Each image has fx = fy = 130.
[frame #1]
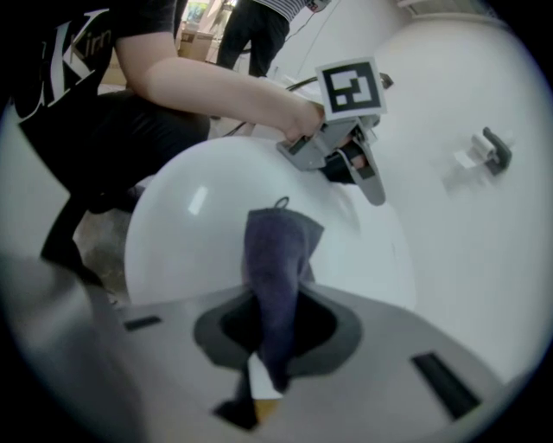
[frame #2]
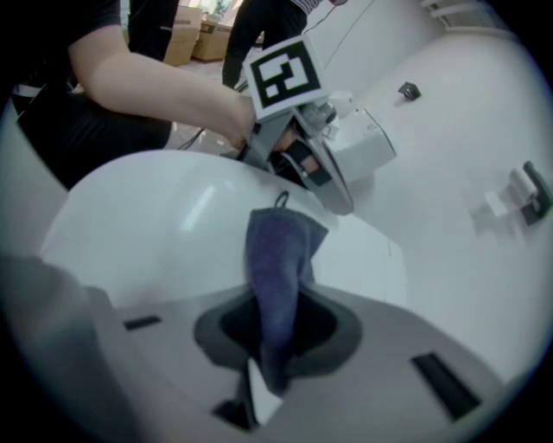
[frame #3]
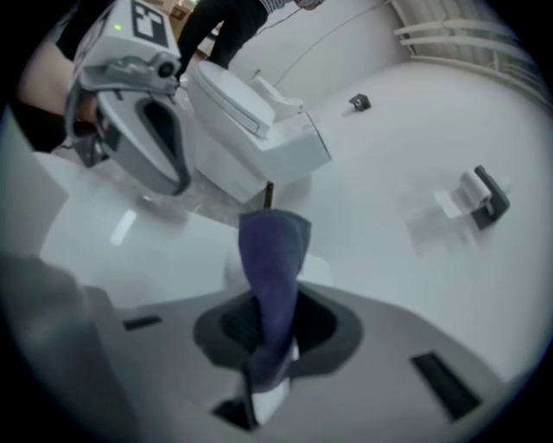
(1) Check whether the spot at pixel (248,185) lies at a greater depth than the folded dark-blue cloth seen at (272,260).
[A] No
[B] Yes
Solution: B
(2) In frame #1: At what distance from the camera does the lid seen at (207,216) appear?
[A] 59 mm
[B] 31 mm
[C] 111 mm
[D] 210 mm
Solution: C
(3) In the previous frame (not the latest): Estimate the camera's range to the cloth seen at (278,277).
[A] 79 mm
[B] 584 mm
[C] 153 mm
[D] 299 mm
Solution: A
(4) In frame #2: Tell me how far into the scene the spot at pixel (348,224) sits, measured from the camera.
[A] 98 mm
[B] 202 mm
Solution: B
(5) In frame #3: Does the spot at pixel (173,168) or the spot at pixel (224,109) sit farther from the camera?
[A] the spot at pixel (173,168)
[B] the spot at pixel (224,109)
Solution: B
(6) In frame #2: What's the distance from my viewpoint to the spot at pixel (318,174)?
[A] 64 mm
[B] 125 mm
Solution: B
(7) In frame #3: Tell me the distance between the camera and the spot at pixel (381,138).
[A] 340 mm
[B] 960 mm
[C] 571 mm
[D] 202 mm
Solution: C
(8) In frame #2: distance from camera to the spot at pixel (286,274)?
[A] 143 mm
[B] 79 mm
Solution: B
